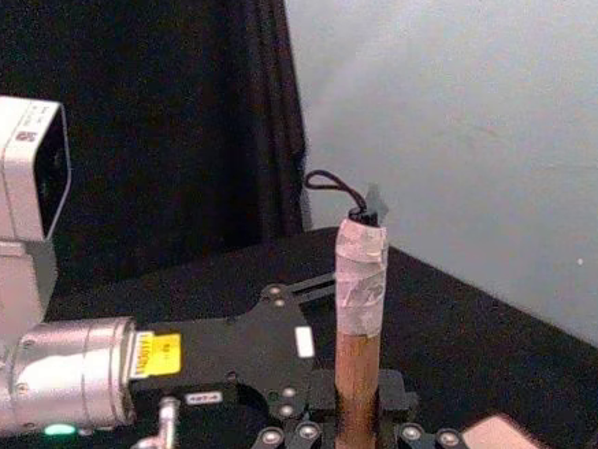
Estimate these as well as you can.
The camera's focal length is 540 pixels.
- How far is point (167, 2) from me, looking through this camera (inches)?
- 32.0 in.
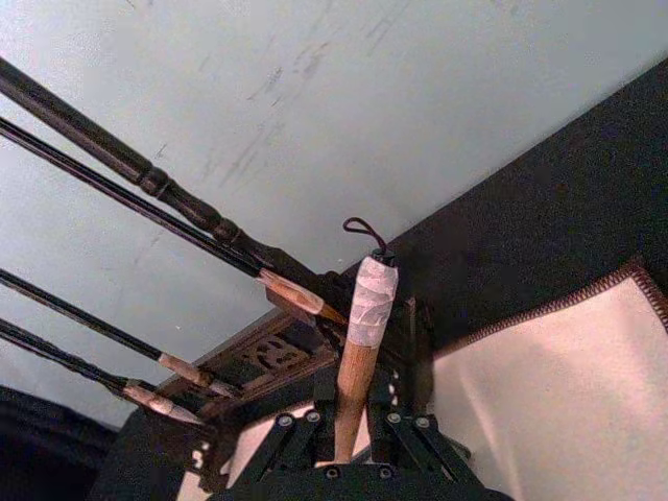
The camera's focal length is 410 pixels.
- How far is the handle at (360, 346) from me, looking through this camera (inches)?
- 5.6 in.
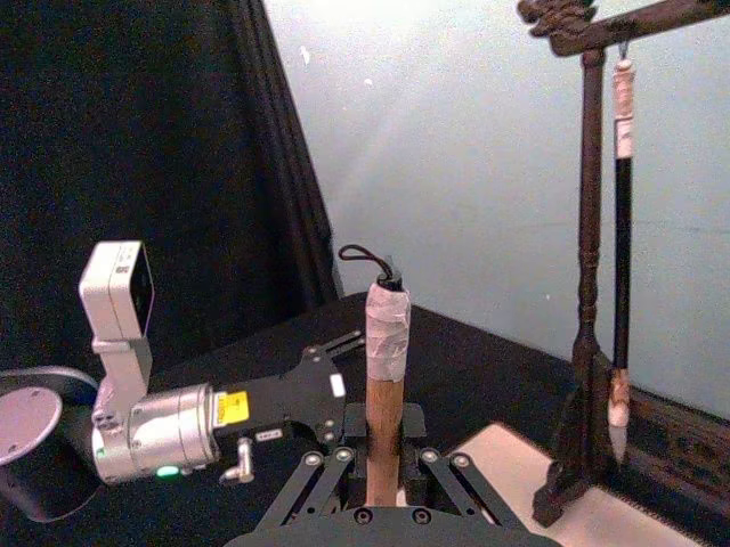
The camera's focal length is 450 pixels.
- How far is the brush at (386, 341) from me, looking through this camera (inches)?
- 5.3 in.
